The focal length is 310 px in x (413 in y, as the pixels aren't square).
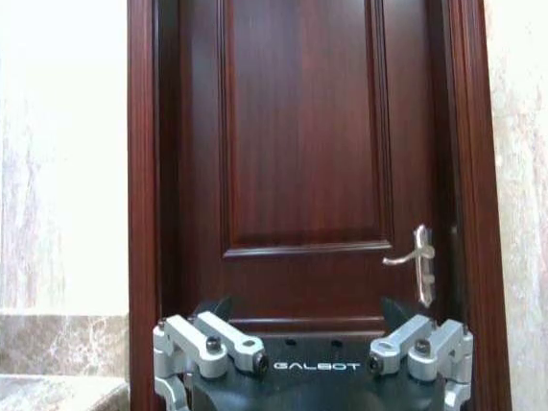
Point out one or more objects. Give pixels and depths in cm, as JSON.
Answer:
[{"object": "door", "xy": [306, 109], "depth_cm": 82.7}]

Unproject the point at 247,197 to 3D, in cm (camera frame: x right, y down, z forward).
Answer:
(-7.2, -1.7, 85.2)

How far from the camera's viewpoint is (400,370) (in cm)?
12.8

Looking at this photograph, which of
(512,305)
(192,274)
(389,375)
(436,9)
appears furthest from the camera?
(192,274)

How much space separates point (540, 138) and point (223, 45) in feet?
2.560

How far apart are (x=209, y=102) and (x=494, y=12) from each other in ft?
2.322

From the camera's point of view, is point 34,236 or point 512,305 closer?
point 512,305

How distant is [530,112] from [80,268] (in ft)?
3.612

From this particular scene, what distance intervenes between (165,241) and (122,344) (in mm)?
209

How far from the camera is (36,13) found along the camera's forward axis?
919mm

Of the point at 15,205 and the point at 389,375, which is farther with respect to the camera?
the point at 15,205

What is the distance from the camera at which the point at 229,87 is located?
0.872 m

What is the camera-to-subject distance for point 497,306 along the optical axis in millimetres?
603

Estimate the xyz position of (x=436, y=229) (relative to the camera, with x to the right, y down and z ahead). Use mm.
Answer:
(395, 45, 739)

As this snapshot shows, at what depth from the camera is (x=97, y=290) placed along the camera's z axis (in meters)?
0.828

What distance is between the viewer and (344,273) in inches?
31.00

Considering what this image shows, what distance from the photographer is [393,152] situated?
772 millimetres

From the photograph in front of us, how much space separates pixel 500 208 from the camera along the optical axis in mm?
627
